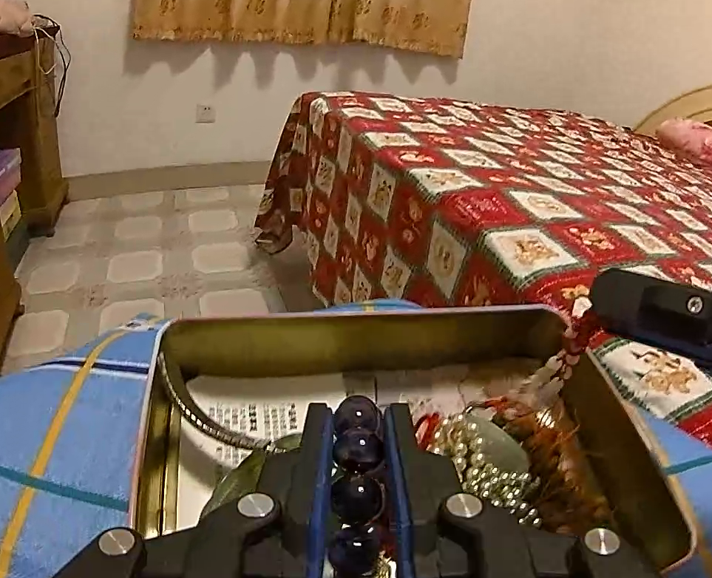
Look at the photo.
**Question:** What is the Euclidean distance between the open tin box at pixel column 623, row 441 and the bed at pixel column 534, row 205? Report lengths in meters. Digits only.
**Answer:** 0.417

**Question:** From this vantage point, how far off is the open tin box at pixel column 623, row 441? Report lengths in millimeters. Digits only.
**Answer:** 171

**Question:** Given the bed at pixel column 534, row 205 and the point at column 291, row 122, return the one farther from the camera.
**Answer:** point at column 291, row 122

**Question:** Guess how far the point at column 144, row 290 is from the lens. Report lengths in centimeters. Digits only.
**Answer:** 127.5

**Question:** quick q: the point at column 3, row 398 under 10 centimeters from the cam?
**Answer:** No.

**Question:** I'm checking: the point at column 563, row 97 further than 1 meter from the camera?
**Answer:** Yes.

